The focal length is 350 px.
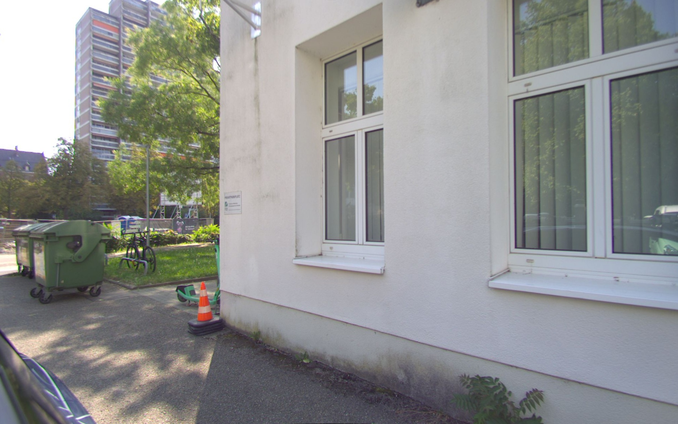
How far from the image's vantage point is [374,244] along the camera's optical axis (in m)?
3.54

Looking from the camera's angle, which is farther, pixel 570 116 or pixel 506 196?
pixel 570 116

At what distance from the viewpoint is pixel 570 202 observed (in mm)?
2870

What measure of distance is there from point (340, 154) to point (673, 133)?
304 centimetres

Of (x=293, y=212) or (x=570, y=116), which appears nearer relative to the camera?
(x=570, y=116)

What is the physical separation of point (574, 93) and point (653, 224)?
113 centimetres

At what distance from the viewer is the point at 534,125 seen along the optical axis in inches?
114

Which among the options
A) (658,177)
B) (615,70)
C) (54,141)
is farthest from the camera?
(54,141)

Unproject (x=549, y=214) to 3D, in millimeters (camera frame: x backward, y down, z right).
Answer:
(-2927, 31, 1789)

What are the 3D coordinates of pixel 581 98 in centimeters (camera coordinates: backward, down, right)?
(-284, -88, 199)

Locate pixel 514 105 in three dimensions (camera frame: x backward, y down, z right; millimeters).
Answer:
(-2631, -766, 1347)

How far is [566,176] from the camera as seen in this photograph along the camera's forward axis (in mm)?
2880

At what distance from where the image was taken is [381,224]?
3909mm

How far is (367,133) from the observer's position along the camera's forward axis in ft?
13.8

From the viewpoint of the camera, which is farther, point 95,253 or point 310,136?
point 95,253

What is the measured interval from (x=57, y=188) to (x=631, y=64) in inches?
2421

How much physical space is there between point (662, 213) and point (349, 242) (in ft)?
8.33

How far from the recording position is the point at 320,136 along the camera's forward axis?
405 centimetres

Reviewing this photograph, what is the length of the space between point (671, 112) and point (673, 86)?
20cm

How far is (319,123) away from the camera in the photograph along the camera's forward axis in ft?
13.3

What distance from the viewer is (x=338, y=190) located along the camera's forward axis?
14.2 ft

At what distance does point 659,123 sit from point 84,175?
5744 cm

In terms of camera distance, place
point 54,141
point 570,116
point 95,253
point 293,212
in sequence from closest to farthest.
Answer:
point 570,116, point 293,212, point 95,253, point 54,141
